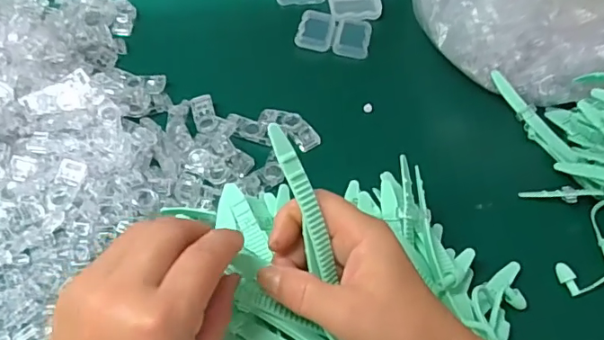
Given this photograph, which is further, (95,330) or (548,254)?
(548,254)

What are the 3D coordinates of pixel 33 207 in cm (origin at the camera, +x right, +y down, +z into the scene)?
(-20.1, 2.8, 38.1)

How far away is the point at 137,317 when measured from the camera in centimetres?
20.4

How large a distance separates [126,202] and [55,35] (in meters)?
0.20

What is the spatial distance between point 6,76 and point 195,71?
0.552 feet

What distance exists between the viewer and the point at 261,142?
17.44 inches

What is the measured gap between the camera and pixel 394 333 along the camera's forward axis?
0.25 m

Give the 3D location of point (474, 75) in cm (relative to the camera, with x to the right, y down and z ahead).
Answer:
(16.3, -9.0, 48.0)

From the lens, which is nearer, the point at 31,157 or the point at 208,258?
the point at 208,258

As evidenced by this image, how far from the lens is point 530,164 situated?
1.505 feet

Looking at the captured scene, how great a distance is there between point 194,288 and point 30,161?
10.07 inches

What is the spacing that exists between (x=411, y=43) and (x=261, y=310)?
0.37 m

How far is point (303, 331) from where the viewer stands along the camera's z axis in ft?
0.94

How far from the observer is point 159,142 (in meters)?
0.43

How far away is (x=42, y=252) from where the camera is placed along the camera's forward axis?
0.36m

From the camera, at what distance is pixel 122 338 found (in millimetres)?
206

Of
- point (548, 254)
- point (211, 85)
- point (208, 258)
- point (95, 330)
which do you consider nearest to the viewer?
point (95, 330)

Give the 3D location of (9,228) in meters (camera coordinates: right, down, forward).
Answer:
(-0.214, 0.042, 0.372)

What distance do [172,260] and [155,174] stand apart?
0.19m

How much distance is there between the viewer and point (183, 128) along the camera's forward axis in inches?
17.49

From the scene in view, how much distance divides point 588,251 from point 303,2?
0.39m

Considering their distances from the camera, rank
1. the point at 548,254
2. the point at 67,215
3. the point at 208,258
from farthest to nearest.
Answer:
1. the point at 548,254
2. the point at 67,215
3. the point at 208,258

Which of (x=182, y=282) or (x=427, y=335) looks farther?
(x=427, y=335)
